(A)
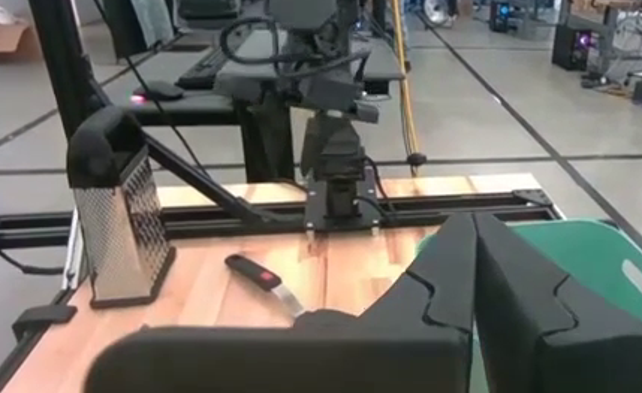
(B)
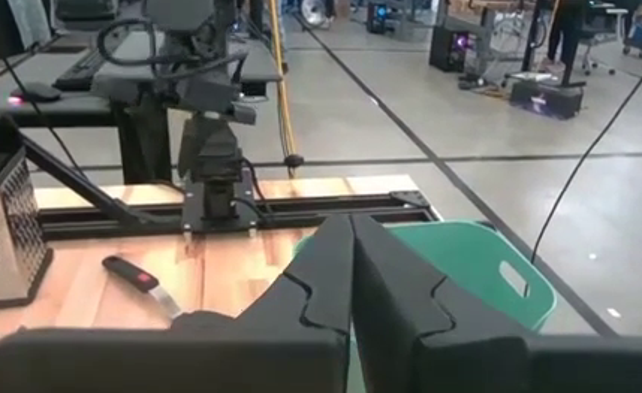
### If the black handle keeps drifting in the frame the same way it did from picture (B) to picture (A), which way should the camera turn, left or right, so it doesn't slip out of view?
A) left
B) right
B) right

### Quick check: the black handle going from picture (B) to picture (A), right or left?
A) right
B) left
A) right

